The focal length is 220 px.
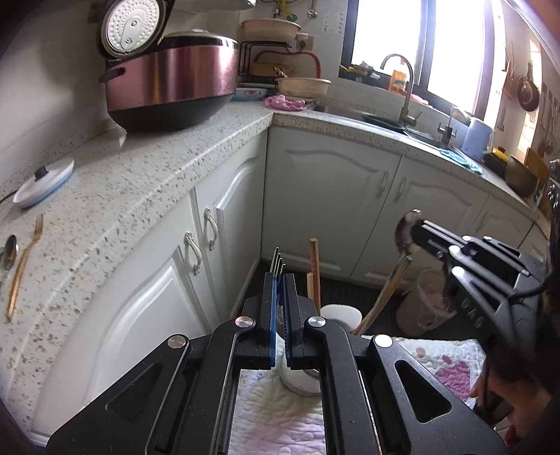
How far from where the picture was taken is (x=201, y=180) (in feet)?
1.148

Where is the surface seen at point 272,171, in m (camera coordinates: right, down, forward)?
(-0.016, -0.209, 0.766)

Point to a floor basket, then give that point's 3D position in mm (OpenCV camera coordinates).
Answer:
(424,305), at (605, 312, 697)

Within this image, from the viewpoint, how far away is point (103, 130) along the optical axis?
0.449m

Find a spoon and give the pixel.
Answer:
[9, 252]

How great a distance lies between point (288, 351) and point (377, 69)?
1.321 meters

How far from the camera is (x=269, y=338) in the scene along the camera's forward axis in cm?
7.4

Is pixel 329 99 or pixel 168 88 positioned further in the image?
pixel 329 99

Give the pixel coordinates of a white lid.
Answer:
(44, 182)

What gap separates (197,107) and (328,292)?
95.2 centimetres

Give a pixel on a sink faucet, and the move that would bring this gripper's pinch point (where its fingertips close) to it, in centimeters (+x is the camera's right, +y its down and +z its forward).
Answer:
[404, 110], offset (63.6, -62.3, 68.6)

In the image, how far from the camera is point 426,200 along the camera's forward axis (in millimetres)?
657

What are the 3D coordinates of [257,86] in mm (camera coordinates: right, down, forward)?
(-98, -704, 900)

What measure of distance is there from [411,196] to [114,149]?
888 mm

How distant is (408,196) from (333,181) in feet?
0.961

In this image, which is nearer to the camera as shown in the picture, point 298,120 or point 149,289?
point 149,289

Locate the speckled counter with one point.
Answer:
(140, 182)

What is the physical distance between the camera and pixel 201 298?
1.512 ft

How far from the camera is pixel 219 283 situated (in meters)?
0.573

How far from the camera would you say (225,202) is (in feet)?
1.603

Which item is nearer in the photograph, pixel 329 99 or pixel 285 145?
pixel 285 145

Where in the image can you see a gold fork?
(20, 271)

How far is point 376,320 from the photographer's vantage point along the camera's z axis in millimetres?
903
